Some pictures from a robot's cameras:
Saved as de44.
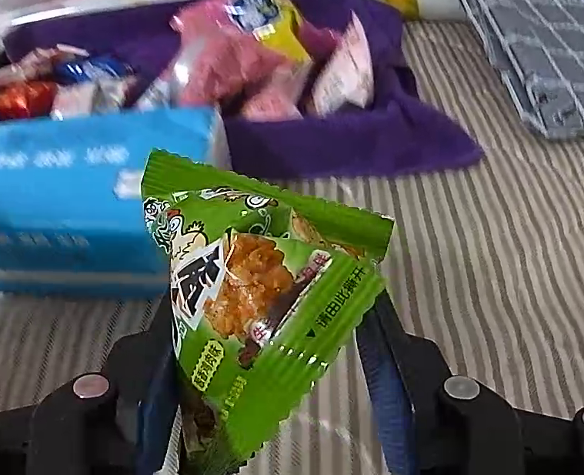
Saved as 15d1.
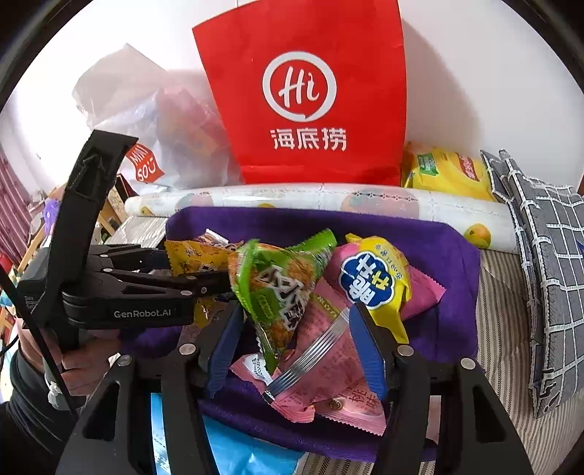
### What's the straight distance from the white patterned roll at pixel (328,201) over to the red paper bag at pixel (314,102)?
around 4.3 inches

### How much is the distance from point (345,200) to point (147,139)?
around 11.6 inches

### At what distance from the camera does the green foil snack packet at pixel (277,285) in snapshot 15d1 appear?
around 4.6 inches

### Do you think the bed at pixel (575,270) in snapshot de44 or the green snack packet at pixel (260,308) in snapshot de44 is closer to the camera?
the green snack packet

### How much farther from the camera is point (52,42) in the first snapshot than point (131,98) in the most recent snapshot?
7.4 inches

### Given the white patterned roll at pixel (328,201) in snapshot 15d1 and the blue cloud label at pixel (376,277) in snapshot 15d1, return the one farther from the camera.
the white patterned roll

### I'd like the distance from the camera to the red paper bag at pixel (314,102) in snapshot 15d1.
around 7.9 inches

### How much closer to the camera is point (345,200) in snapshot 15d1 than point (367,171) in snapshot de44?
1.7 inches

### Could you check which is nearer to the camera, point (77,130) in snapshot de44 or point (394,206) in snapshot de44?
point (77,130) in snapshot de44

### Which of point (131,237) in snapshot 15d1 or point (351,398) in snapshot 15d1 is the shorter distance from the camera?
point (351,398) in snapshot 15d1

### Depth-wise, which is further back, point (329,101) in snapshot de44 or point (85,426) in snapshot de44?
point (329,101) in snapshot de44

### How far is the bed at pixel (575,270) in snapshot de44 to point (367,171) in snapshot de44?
around 5.2 inches

